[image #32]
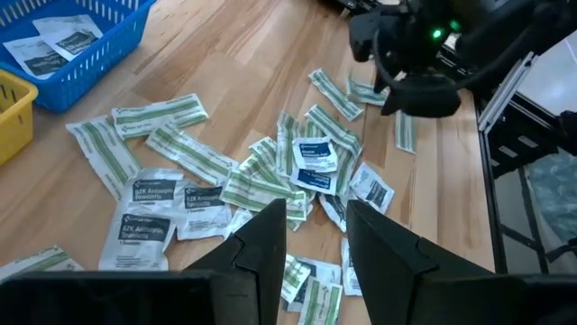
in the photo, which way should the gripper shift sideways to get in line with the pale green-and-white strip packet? Left
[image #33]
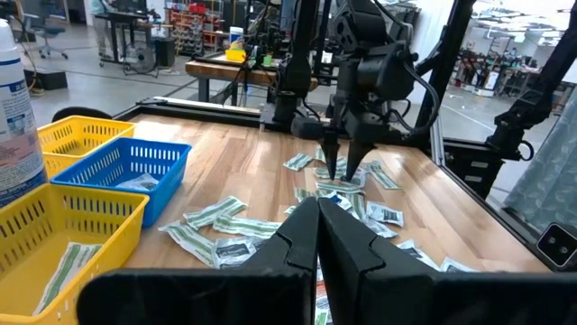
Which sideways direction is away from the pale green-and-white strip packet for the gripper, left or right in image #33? Right
